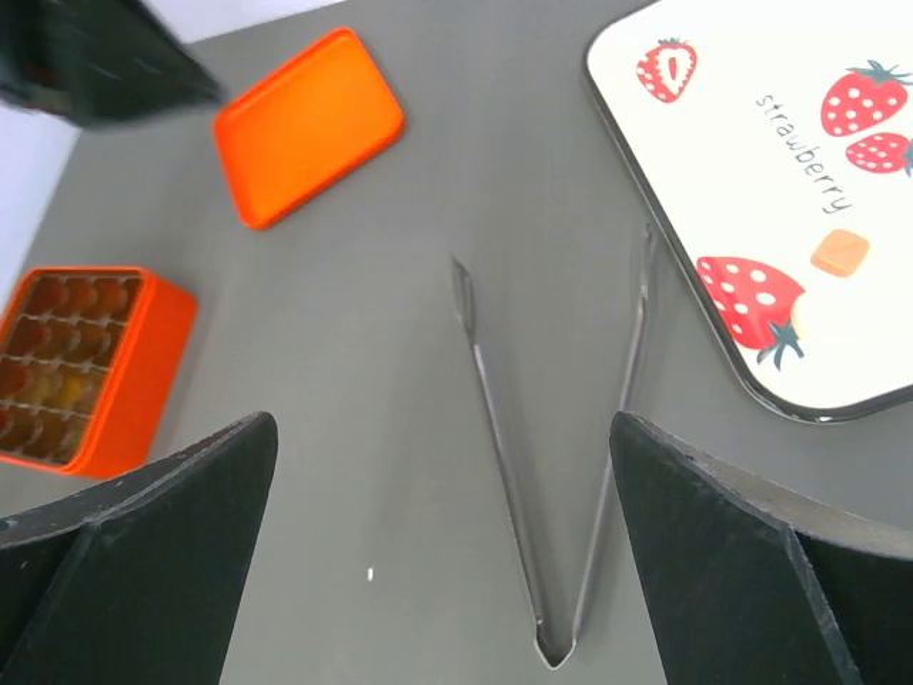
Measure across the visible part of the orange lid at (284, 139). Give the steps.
Actual size ≈ 18.9 cm
Edge pixels: (229, 177), (381, 74)
Apparent size = sqrt((381 - 229)^2 + (177 - 74)^2) = 184 px
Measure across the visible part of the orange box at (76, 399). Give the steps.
Actual size ≈ 18.8 cm
Edge pixels: (57, 473), (112, 267)
Apparent size = sqrt((112 - 57)^2 + (473 - 267)^2) = 213 px
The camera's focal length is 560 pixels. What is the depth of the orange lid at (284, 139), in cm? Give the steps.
Distance = focal length * actual size / apparent size = 560 * 18.9 / 184 = 57.5 cm
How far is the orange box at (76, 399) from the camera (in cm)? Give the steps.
Distance = focal length * actual size / apparent size = 560 * 18.8 / 213 = 49.4 cm
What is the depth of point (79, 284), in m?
0.536
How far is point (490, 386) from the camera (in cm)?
39.5
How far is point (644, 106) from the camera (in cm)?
42.7
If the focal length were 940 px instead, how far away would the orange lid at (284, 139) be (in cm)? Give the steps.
Distance = focal length * actual size / apparent size = 940 * 18.9 / 184 = 96.6 cm
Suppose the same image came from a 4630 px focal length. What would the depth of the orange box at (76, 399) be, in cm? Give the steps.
Distance = focal length * actual size / apparent size = 4630 * 18.8 / 213 = 408.7 cm
